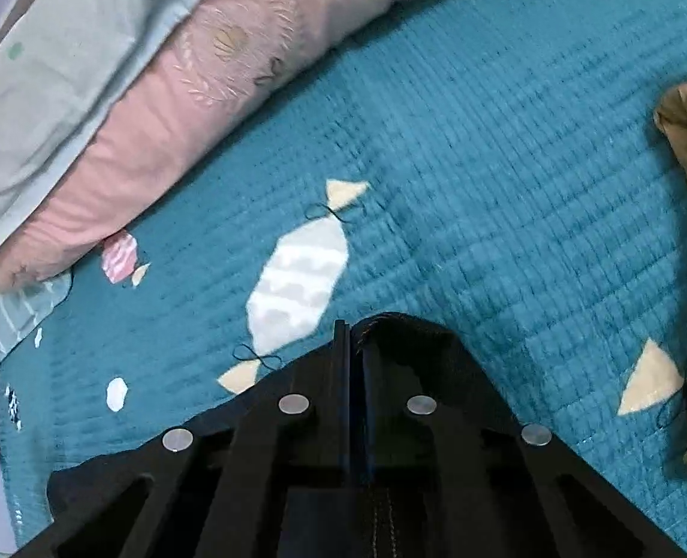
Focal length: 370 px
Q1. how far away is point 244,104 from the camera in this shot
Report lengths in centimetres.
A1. Point 244,104 sits about 30.0 centimetres away.

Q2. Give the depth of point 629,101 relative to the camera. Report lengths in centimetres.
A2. Maybe 15.2 centimetres.

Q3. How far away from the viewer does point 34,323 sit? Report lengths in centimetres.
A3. It's roughly 50.5 centimetres from the lens.

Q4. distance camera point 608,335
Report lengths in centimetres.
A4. 13.7 centimetres.

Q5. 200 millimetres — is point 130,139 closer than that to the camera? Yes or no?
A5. No

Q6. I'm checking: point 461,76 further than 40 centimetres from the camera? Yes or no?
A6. No

